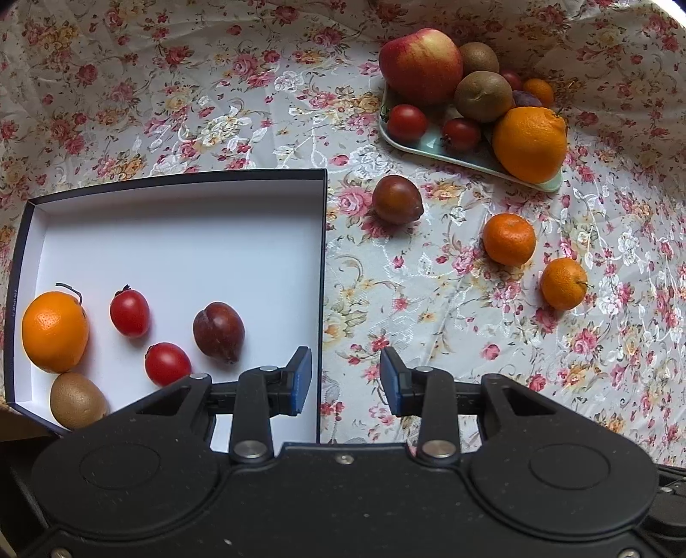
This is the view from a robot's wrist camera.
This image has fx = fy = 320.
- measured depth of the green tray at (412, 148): 9.6 in
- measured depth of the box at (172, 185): 8.2 in
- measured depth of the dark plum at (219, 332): 7.5 in
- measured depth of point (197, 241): 9.0 in
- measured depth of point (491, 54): 8.9 in
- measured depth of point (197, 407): 3.0 in
